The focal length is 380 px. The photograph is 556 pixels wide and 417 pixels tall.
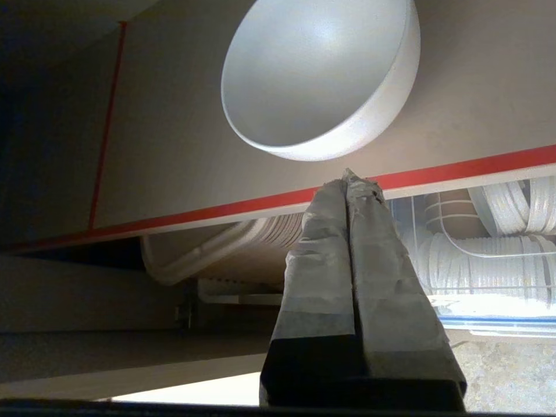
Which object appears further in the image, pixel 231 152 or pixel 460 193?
pixel 460 193

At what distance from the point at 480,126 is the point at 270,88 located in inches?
4.98

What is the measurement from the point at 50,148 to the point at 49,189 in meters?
0.064

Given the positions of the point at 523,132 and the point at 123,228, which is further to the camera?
the point at 123,228

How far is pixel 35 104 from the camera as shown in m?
0.595

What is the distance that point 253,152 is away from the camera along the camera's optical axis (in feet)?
0.957

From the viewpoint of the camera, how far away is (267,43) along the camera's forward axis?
0.776ft

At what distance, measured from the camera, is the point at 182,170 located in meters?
0.339

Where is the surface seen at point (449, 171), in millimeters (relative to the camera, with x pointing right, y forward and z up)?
(95, 198, 20)

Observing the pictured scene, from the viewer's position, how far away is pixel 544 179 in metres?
0.338

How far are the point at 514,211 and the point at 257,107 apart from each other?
285 millimetres

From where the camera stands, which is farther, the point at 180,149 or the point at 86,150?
the point at 86,150

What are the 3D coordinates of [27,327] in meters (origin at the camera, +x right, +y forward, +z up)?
(-0.344, 0.549, -0.164)

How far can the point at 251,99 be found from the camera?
0.764ft

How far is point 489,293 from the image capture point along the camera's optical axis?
34.0cm

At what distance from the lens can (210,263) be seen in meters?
0.448

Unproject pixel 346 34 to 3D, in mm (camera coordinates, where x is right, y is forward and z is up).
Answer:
(42, 223, 105)

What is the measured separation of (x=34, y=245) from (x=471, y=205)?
0.509m

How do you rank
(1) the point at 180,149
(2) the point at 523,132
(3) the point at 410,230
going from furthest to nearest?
(3) the point at 410,230
(1) the point at 180,149
(2) the point at 523,132

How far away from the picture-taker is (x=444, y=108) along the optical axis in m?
0.210

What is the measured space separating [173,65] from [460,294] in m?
0.367

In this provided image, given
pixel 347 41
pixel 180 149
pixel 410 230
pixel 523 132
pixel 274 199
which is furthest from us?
pixel 410 230

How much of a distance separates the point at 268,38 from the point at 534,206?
29.9cm
